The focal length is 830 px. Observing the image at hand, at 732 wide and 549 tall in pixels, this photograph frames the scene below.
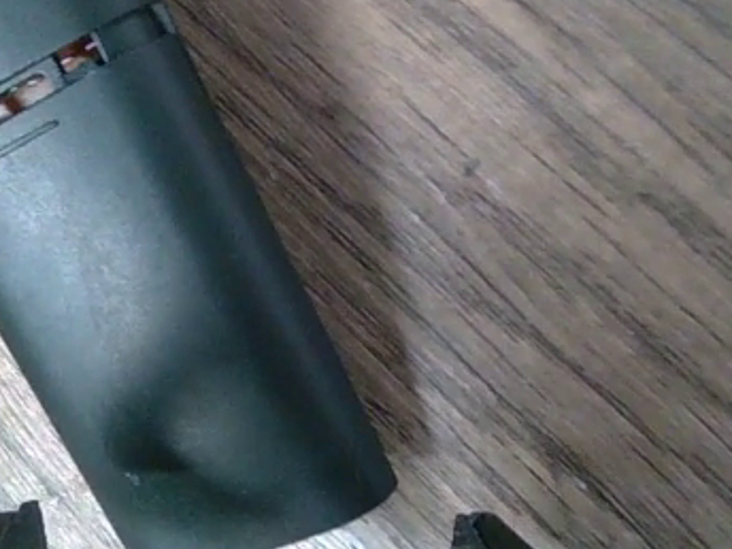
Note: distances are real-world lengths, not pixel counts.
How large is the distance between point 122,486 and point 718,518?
0.233ft

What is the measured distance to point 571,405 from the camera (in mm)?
104

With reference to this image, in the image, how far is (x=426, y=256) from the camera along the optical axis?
0.352 ft

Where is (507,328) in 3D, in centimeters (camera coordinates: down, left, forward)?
(0.7, -1.7, 10.5)

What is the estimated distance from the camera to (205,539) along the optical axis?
10.2cm

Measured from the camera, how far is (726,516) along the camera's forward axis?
10.1cm

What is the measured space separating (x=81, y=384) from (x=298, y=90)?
0.154 ft

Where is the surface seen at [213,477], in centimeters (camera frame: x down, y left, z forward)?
(2.5, 1.9, 10.0)

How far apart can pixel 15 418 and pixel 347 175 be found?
0.069 meters

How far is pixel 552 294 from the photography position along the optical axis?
10.3 cm

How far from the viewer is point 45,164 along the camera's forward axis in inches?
3.58

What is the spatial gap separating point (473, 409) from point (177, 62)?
0.056 meters

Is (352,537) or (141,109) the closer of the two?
(141,109)

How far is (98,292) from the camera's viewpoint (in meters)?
0.095

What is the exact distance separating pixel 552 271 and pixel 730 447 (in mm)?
28

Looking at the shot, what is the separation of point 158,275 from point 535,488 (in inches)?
2.11

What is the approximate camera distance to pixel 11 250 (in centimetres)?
9.4

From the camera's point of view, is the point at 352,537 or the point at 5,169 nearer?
the point at 5,169

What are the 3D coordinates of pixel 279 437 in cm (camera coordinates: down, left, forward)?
(1.9, 1.0, 9.9)

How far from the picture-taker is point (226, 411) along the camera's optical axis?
0.098 meters
